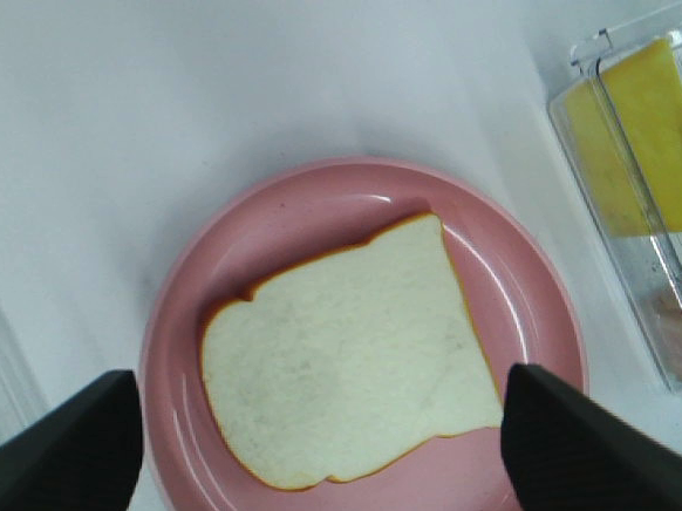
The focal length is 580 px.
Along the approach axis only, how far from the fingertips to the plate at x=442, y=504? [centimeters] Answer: Approx. 12.7 cm.
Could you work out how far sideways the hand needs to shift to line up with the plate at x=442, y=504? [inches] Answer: 2.5 in right.
